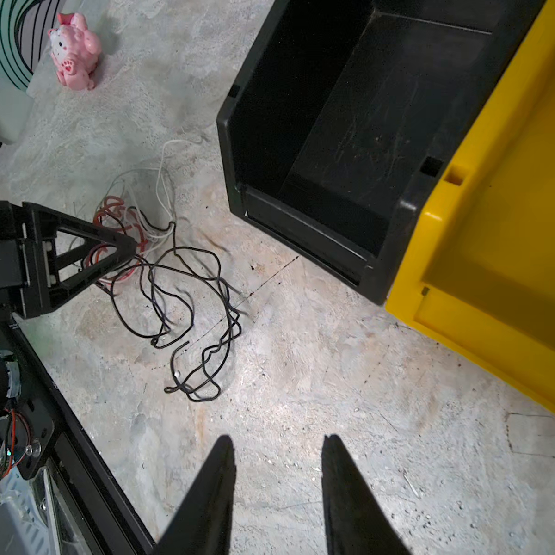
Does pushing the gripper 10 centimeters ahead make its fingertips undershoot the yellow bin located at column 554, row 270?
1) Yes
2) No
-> 2
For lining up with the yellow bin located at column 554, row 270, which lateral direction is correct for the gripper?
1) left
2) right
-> 2
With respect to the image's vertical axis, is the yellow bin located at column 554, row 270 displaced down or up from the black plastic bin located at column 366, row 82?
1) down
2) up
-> 1
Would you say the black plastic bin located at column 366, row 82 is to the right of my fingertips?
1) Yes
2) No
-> 1
